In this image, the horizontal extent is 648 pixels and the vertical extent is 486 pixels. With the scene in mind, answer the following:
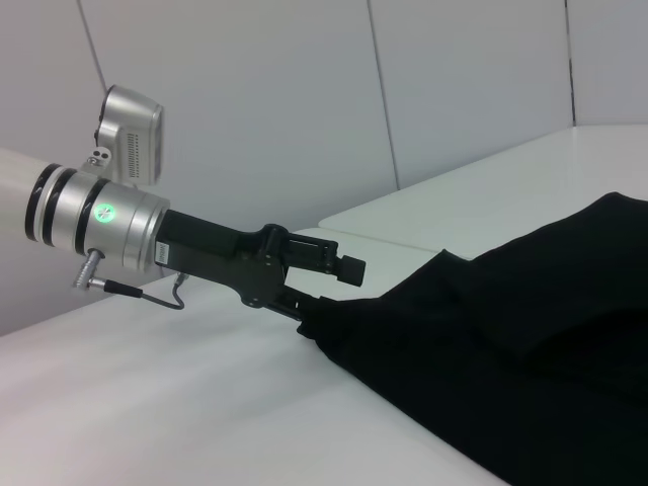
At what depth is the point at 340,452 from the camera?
372mm

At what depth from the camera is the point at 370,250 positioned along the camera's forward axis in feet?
2.349

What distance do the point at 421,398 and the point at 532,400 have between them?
7.0cm

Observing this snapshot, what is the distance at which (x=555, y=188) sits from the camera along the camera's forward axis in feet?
2.642

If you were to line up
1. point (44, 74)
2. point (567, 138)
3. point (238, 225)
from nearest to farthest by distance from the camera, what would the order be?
point (44, 74), point (238, 225), point (567, 138)

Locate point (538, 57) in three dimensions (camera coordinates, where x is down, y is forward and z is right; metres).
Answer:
(-0.332, 1.095, 0.368)

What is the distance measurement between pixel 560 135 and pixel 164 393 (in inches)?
35.57

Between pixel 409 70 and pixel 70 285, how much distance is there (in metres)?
0.590

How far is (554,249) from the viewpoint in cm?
59.2

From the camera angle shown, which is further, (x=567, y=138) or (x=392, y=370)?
(x=567, y=138)

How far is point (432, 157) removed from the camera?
1026 mm

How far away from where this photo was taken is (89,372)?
1.831ft

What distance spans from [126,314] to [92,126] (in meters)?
0.248

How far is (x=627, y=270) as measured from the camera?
1.707 feet

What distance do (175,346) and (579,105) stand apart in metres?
0.907

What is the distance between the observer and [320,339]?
51.0 cm

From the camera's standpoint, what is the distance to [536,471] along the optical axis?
1.052ft

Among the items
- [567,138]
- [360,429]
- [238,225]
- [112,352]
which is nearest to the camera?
[360,429]

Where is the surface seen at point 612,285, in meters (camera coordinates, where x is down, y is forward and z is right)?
(0.033, 0.500, 0.228)

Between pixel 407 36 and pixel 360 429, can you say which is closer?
pixel 360 429

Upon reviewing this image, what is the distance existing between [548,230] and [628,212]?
0.086 m

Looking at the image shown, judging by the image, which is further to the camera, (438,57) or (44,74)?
(438,57)

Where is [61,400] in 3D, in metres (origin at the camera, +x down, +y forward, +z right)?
(0.130, 0.515, -0.224)
